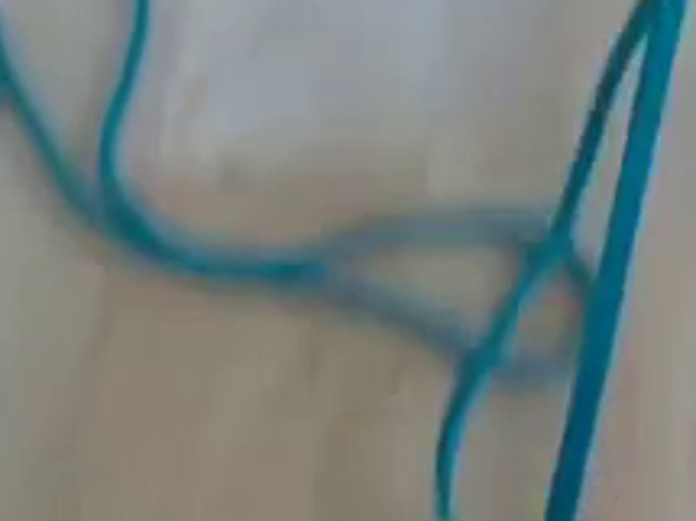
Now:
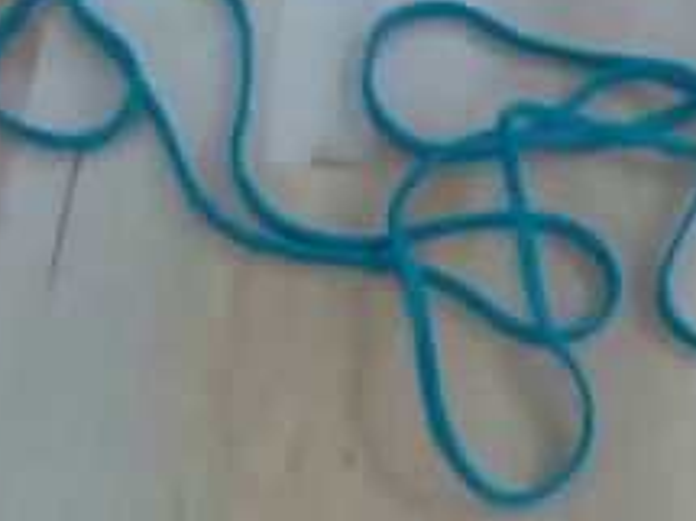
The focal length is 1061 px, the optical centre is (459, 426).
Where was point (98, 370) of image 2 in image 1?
out of view
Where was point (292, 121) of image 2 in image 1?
[195, 122]
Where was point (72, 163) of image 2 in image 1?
out of view
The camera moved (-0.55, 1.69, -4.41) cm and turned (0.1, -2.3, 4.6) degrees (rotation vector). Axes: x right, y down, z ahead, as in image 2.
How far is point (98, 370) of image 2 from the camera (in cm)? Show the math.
Same point in image 1: out of view, so can't triangulate
Estimated depth: about 18.6 cm
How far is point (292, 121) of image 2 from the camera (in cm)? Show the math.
Same point in image 1: (195, 122)
Lens distortion: small
Without the rotation = (195, 122) rotated by (-0.1, 2.3, -4.6) degrees = (217, 147)
Parallax in x = 217 - 292 = -75 px
Pixels from centre = 217 - 459 = -242 px
Depth = (focal length * move right - pixels from centre * move ahead) / parallax = (1061 * (-0.55) - (-242) * (-4.41)) / (-75) = (-583.55 - 1067.22) / (-75) = -1650.77 / (-75) = 22.0 cm
